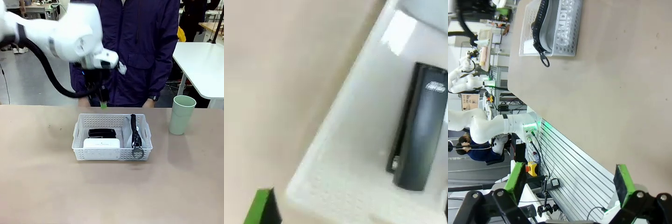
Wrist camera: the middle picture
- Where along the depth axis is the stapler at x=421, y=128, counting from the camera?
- 28.7 cm
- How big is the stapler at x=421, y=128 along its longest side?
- 12.3 cm
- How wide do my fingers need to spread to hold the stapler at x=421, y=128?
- 4.2 cm
